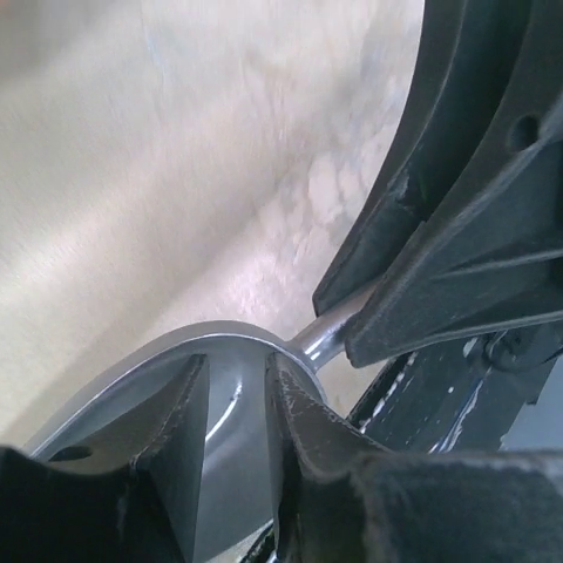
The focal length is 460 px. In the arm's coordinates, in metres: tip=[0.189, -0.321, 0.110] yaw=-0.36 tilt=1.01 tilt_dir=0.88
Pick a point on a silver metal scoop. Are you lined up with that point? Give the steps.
Silver metal scoop: pixel (238, 398)
Spot straight below the gripper: (224, 360)
Gap right in the picture ≈ 0.013 m
Gap up in the picture ≈ -0.015 m
Picture right, in the arm's axes = (cos(yaw), sin(yaw)) = (cos(-0.36), sin(-0.36)) = (0.936, -0.352)
Picture up, in the arm's axes = (-sin(yaw), cos(yaw)) = (0.352, 0.936)
Move = gap right · picture right + gap up · picture up = 0.013 · (0.936, -0.352) + (-0.015) · (0.352, 0.936) = (0.007, -0.019) m
Goal = tip + move = (0.189, -0.321) + (0.007, -0.019) = (0.196, -0.340) m
Distance to move = √(0.007² + (-0.019)²) = 0.02025 m
Lined up (within 0.02 m)? 0.02025 ≥ 0.02, so no
